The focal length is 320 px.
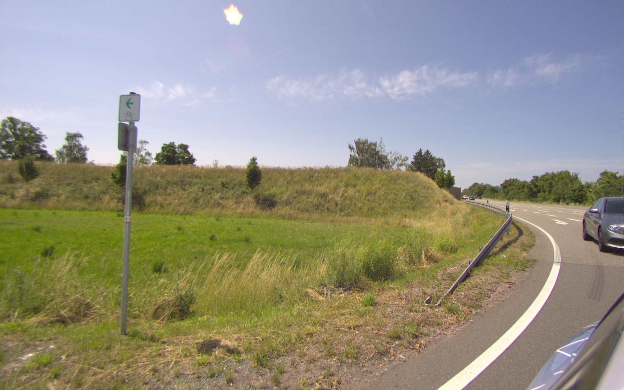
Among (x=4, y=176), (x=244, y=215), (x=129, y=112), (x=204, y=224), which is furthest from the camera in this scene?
(x=4, y=176)

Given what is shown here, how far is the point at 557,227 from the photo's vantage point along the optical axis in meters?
15.0

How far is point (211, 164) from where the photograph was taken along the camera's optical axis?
4733cm

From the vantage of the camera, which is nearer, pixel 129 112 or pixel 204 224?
pixel 129 112

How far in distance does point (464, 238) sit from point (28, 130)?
70.7m

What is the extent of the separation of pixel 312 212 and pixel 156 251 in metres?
24.0

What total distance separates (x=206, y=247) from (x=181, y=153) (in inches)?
1920

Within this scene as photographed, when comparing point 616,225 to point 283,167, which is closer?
point 616,225

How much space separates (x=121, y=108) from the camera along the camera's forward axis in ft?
12.1

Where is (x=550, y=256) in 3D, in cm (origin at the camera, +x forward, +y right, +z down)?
(752, 565, 147)

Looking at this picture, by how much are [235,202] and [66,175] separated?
2420cm

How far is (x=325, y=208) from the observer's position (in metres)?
39.5

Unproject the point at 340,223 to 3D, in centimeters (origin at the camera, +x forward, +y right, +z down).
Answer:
(3420, 344, 327)

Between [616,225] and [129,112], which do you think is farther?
[616,225]

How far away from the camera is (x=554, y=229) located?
14.2 meters

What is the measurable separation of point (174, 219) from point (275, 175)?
17.3 metres

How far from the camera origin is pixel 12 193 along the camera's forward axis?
39.7m

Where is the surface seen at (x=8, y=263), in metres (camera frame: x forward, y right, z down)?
(12.06, -11.17, 2.58)

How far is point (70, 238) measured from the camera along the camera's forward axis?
1866 centimetres

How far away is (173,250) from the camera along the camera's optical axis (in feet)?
52.8

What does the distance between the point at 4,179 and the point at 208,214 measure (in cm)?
2953

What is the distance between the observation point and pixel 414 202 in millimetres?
43899

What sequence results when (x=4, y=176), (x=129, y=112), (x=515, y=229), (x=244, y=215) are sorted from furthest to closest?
(x=4, y=176) → (x=244, y=215) → (x=515, y=229) → (x=129, y=112)
